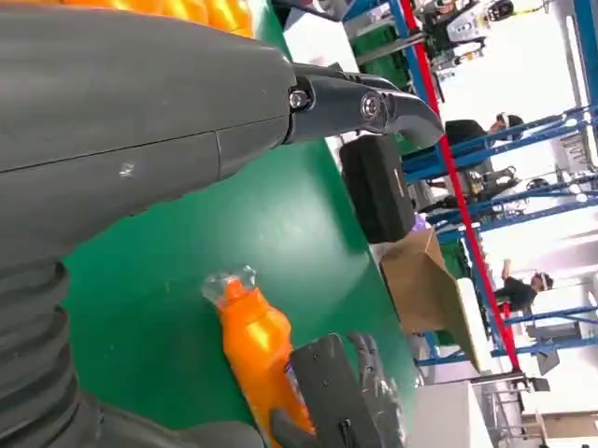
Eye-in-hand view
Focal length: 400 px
depth of the point at (248,321)
41.9 cm.
depth of the point at (225,360)
47.0 cm.
depth of the point at (177,208)
46.5 cm.
depth of the point at (98,246)
37.5 cm.
depth of the point at (260,379)
41.5 cm.
